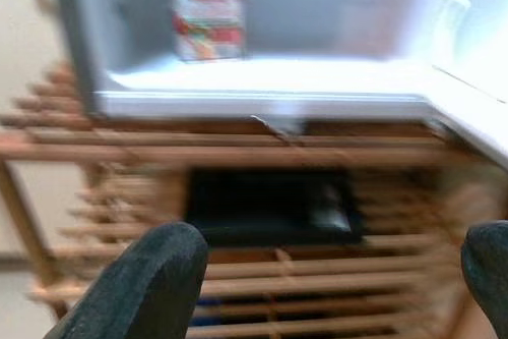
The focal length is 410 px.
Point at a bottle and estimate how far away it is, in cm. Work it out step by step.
Position in the image: (207, 7)
Opposite edges: (174, 14), (243, 11)
Size in the image = sqrt((243 - 174)**2 + (14 - 11)**2) = 69 px
True size ~ 7.7 cm
Distance = focal length * true size / size in the image = 410 * 7.7 / 69 = 45.8 cm
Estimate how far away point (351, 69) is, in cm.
51.9
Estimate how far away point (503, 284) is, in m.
0.085
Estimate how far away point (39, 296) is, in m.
0.476
